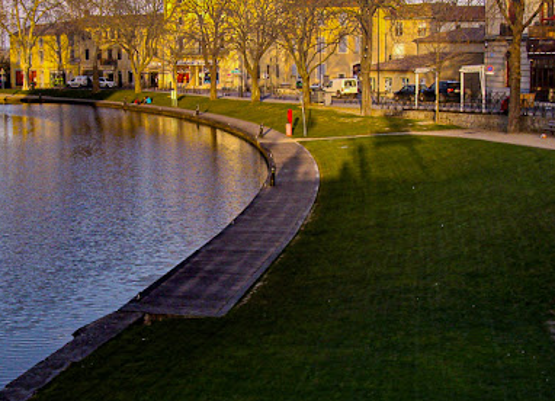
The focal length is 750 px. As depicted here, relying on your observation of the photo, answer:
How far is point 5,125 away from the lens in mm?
60070

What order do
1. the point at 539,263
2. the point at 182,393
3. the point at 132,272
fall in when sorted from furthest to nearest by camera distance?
the point at 132,272, the point at 539,263, the point at 182,393

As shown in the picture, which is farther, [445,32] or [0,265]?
[445,32]

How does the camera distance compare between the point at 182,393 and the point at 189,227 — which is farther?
the point at 189,227

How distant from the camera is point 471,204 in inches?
848

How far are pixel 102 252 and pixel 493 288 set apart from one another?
10.9 metres

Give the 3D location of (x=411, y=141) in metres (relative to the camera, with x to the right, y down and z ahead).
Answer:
(6.24, -2.74, 35.09)

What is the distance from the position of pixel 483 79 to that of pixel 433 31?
3209 cm

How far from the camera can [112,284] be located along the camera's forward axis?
17996 millimetres

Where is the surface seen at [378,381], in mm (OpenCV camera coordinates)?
(1419, 2540, 10826)

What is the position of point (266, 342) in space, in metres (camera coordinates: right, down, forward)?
(-0.19, 2.39, 12.95)

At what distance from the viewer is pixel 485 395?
10.0m

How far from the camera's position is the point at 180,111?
67586 millimetres

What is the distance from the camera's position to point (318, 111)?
56.1m

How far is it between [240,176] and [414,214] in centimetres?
1324

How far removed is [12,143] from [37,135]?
4.39 metres

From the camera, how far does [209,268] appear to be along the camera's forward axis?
17.4 m

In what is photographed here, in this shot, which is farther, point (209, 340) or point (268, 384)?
point (209, 340)

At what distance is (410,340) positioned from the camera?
12.5 meters

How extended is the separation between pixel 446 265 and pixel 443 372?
6.02 m

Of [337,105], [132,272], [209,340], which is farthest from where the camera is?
[337,105]

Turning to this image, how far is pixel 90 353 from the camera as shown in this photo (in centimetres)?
1249

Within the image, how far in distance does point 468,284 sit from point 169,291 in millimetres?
6079
